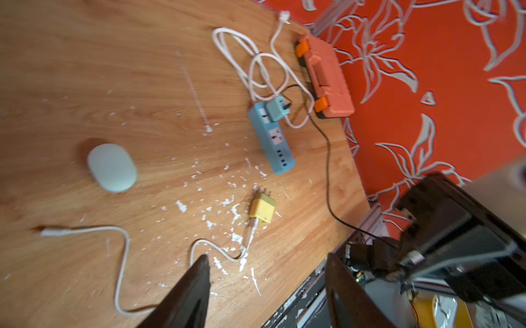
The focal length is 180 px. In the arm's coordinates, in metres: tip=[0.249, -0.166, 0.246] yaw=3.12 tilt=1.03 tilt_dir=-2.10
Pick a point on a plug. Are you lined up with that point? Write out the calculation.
Plug: pixel (263, 204)
Going straight down, the gripper lands at: (165, 247)
Gap right in the image ≈ 0.155 m
Gap up in the image ≈ 0.067 m
Image right, in the arm's axes = (cos(yaw), sin(yaw)) = (cos(3.12), sin(3.12)) = (-1.000, 0.022)
Image up, in the arm's axes = (-sin(yaw), cos(yaw)) = (-0.022, -1.000)
Move = gap right × image right + gap up × image up = 0.155 × (-1.000, 0.022) + 0.067 × (-0.022, -1.000) = (-0.156, -0.064) m
New position = tip + move = (0.249, -0.166) + (-0.156, -0.064) = (0.093, -0.230) m
Length of the move = √((-0.156)² + (-0.064)²) = 0.169 m
Lined up (within 0.02 m)? 0.169 ≥ 0.02, so no
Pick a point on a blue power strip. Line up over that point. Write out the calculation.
Blue power strip: pixel (272, 140)
Going straight down, the gripper lands at: (165, 247)
Gap right in the image ≈ 0.175 m
Gap up in the image ≈ 0.199 m
Image right, in the arm's axes = (cos(yaw), sin(yaw)) = (cos(3.12), sin(3.12)) = (-1.000, 0.022)
Image up, in the arm's axes = (-sin(yaw), cos(yaw)) = (-0.022, -1.000)
Move = gap right × image right + gap up × image up = 0.175 × (-1.000, 0.022) + 0.199 × (-0.022, -1.000) = (-0.179, -0.195) m
New position = tip + move = (0.249, -0.166) + (-0.179, -0.195) = (0.070, -0.361) m
Length of the move = √((-0.179)² + (-0.195)²) = 0.265 m
Lined up before the move (within 0.02 m)? 0.265 ≥ 0.02, so no
